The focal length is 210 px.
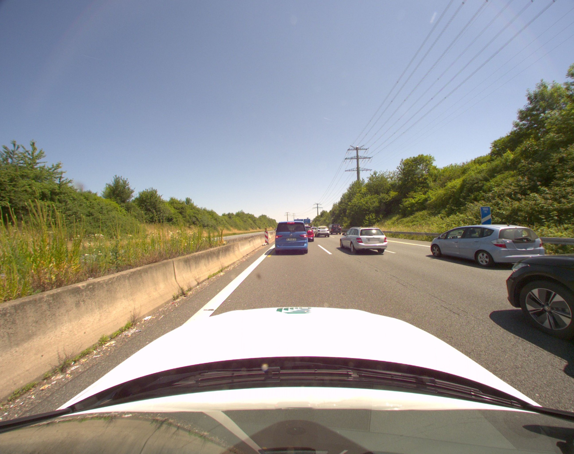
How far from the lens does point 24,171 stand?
23.6 meters

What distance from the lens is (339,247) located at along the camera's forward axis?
1560 centimetres

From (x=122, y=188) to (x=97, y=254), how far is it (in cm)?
4186

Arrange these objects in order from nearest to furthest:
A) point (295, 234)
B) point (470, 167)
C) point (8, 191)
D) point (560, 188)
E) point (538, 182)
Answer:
1. point (295, 234)
2. point (560, 188)
3. point (538, 182)
4. point (8, 191)
5. point (470, 167)

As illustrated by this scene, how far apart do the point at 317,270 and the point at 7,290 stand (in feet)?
21.5

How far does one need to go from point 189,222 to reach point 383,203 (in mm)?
49886

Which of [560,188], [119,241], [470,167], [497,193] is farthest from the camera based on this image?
[470,167]

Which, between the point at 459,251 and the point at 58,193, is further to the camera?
the point at 58,193

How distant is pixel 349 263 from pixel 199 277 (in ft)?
18.5

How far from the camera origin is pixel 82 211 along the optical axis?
26.6m

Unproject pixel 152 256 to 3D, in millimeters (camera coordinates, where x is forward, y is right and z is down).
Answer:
(4588, -2956, 646)

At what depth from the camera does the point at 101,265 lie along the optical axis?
4.04 meters

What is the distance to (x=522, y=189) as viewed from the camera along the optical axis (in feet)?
54.2

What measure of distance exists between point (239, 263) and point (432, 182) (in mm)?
35633

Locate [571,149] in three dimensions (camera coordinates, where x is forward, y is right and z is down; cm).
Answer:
(1442, 1881, -505)

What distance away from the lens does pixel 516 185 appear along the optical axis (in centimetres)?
1706

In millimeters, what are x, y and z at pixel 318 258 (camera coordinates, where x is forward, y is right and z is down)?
(10338, 1321, 1535)

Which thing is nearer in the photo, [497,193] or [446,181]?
[497,193]

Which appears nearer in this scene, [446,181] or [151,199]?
[446,181]

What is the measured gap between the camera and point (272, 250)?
13.8 metres

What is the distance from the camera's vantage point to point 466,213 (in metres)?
20.2

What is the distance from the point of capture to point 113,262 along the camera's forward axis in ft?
13.2

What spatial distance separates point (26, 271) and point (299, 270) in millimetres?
6059
